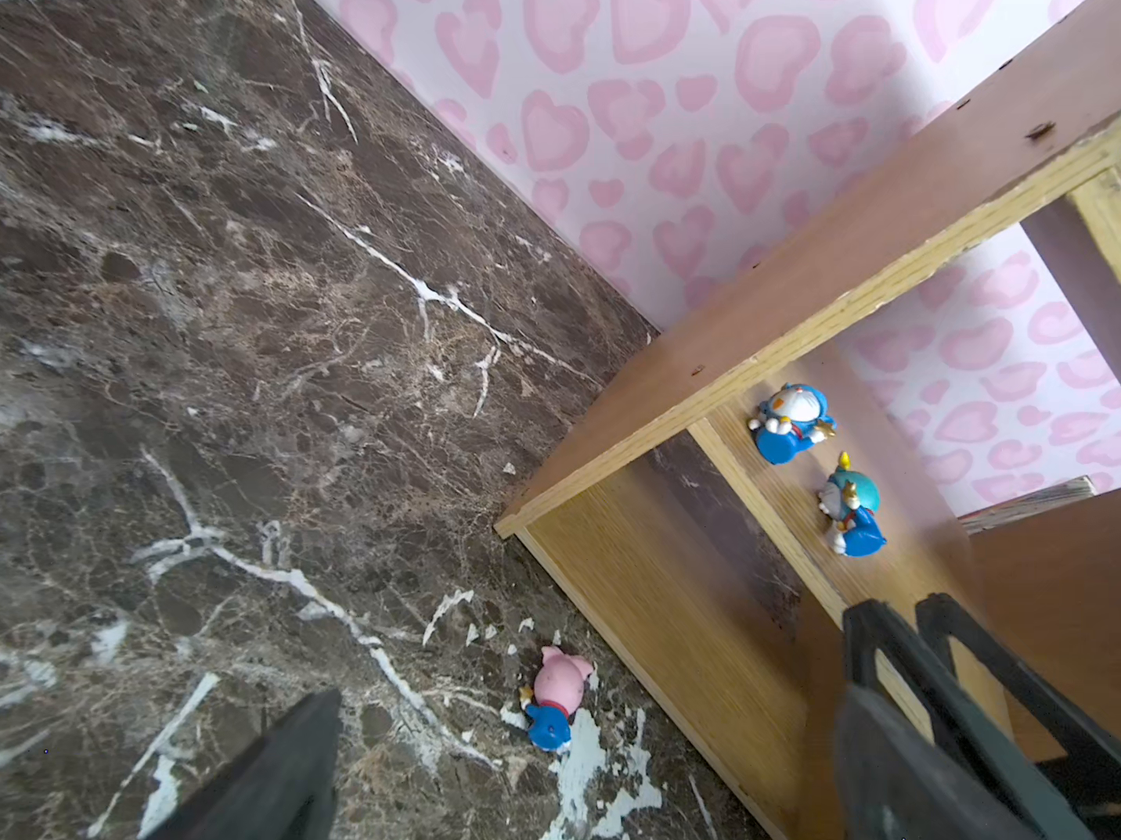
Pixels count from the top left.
(1) I need the image direction: is the pink toy @ [564, 675] up or down from the blue-white toy @ [793, 425] in this shot?
Solution: down
(2) is a 4.6 cm opening between the fingers too small for the blue-white toy @ [793, 425]?
Solution: no
(3) Left or right: which way does the pink toy @ [564, 675] travel to reach the blue-white toy @ [793, 425] in this shot?
Solution: right
